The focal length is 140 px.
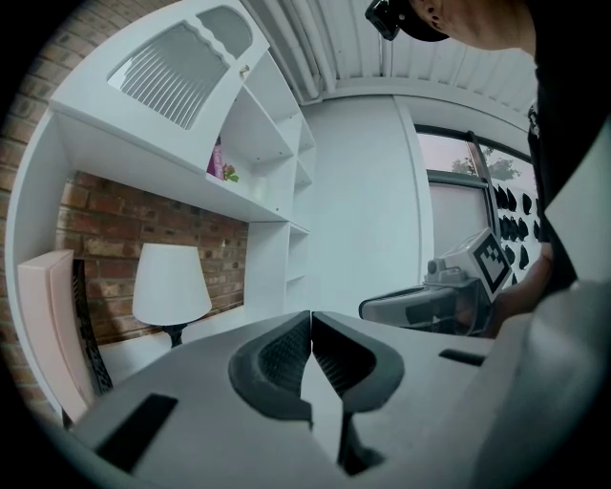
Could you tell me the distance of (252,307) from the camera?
627 mm

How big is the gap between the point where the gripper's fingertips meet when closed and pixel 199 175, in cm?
30.5

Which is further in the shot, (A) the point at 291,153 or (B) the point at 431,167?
(B) the point at 431,167

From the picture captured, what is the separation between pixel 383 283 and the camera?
0.860m

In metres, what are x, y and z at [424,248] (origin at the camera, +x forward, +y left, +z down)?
(0.802, -0.774, 0.043)

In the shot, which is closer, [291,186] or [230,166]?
[230,166]

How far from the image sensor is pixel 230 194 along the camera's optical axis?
1.065 ft

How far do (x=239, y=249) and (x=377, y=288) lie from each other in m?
0.879

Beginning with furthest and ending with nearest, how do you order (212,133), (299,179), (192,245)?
(299,179)
(192,245)
(212,133)

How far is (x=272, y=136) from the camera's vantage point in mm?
490

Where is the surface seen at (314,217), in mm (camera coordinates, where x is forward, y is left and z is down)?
(1026, -51, -181)

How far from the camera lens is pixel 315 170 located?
3.492 ft

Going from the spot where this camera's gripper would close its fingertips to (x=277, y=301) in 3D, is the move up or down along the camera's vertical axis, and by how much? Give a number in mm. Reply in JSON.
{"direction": "down", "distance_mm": 203}

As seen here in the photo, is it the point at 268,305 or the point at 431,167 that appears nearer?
the point at 268,305

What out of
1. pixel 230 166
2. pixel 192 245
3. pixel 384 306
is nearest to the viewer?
pixel 384 306

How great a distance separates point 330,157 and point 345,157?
114 millimetres

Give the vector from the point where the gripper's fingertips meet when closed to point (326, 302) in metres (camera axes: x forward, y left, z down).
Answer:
(0.832, -0.120, 0.360)

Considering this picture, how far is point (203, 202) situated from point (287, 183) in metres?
0.354

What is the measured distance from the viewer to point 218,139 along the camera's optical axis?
0.317m

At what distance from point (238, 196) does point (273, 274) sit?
1.224 ft

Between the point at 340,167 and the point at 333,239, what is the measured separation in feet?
1.828

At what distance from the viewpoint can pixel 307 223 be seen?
2.845 ft

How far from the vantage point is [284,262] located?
1.957ft

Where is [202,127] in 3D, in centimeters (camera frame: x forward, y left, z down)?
(19.2, 19.7, -21.6)

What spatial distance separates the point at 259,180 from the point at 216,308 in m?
0.659

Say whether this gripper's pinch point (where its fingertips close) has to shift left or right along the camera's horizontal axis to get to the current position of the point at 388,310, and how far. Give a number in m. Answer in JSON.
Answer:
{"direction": "right", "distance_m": 0.076}

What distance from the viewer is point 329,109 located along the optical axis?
3.635 feet
